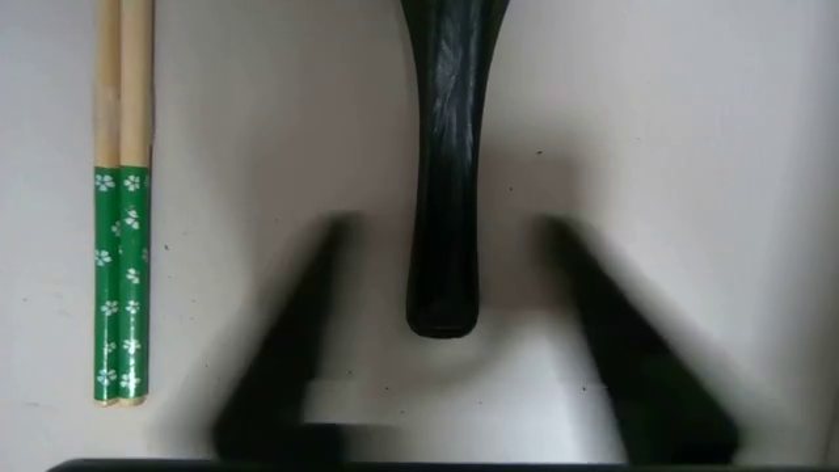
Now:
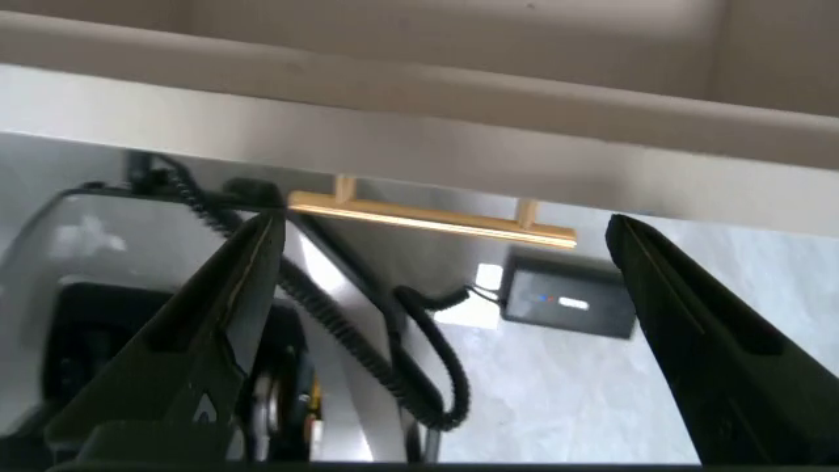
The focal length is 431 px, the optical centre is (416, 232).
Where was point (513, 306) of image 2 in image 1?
out of view
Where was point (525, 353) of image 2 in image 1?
out of view
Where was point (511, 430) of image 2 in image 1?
out of view
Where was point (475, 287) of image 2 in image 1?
out of view
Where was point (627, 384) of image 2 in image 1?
out of view
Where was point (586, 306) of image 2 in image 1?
out of view
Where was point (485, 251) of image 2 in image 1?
out of view
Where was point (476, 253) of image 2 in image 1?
out of view
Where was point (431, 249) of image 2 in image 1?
out of view
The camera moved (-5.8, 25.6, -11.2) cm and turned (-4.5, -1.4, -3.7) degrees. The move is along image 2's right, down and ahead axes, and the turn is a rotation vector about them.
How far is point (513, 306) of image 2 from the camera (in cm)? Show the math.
Match in image 1: out of view, so can't triangulate
Estimated depth ≈ 67.6 cm
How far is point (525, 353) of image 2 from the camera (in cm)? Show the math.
Match in image 1: out of view, so can't triangulate
Estimated depth ≈ 71.8 cm
